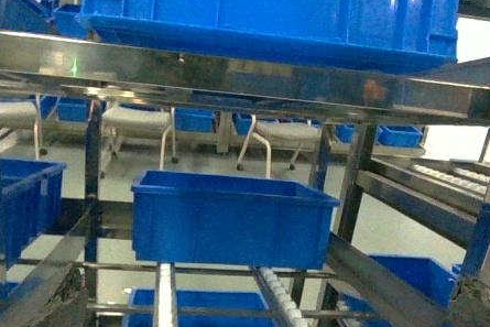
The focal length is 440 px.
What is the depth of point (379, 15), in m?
0.469
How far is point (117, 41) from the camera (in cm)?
47.9
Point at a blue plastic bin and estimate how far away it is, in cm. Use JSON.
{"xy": [214, 219], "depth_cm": 99.7}
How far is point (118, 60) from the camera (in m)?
0.440
